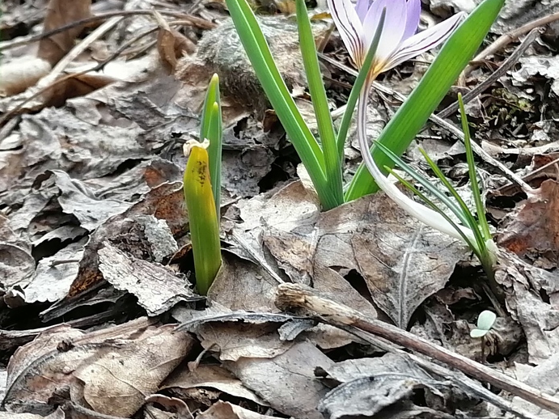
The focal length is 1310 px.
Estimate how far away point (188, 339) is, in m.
0.53
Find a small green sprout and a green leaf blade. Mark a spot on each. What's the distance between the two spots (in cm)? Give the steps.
Small green sprout: at (205, 191), depth ≈ 52.2 cm
Green leaf blade: at (280, 93), depth ≈ 54.1 cm
Difference in the image plane ≈ 4.8 cm
Depth difference = 54.1 − 52.2 = 1.9 cm
Distance = √(difference in the image plane² + depth difference²) = √(4.8² + 1.9²) = 5.2 cm
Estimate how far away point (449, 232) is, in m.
0.56
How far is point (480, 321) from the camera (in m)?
0.54
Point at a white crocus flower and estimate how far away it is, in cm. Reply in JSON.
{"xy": [392, 48], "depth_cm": 54.7}
